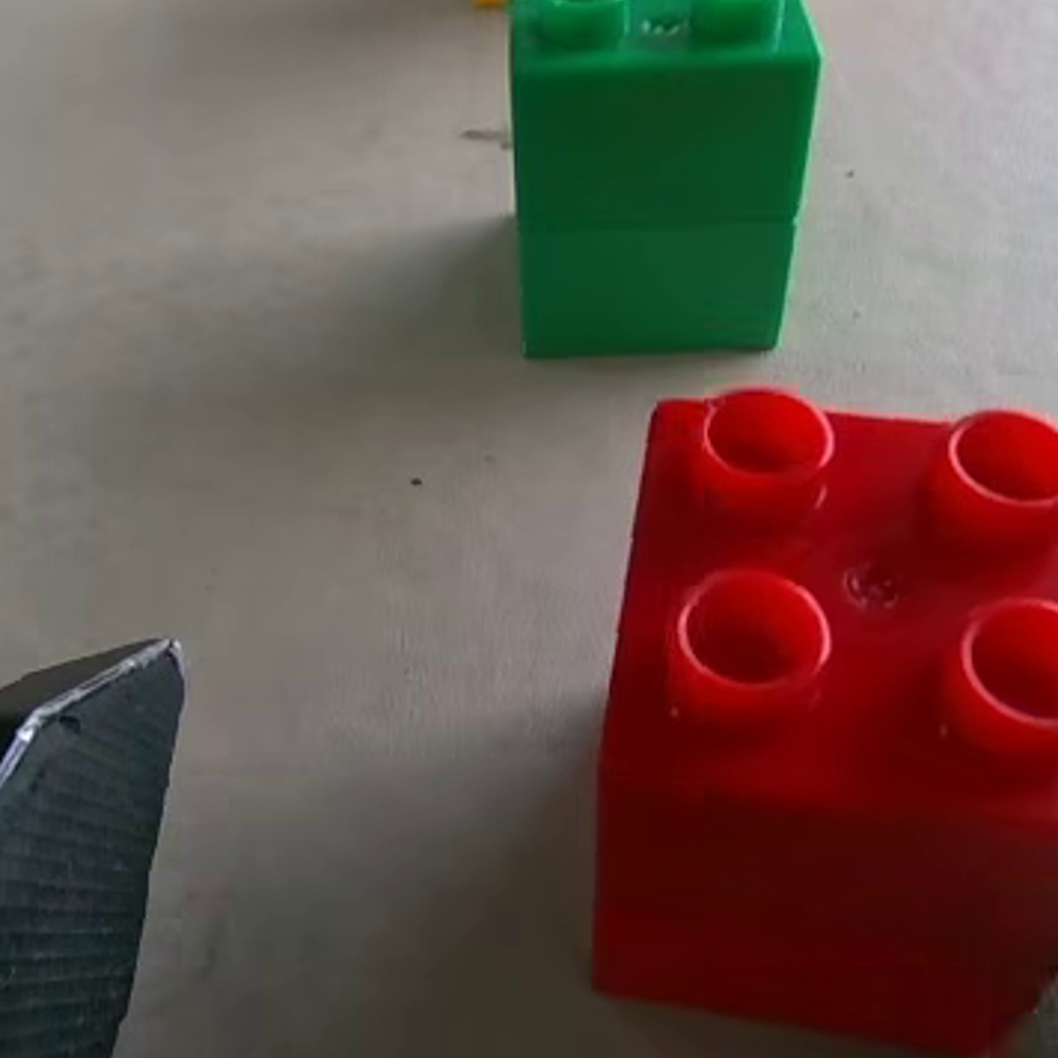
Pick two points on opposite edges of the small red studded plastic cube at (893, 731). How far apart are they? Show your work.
Actual span ≈ 4.7 cm
Edge pixels: (849, 1031), (940, 423)
Span in the image = √((940 − 849)² + (1031 − 423)²) = 615 px
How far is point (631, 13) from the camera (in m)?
0.12
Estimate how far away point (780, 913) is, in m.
0.08
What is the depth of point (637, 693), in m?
0.07
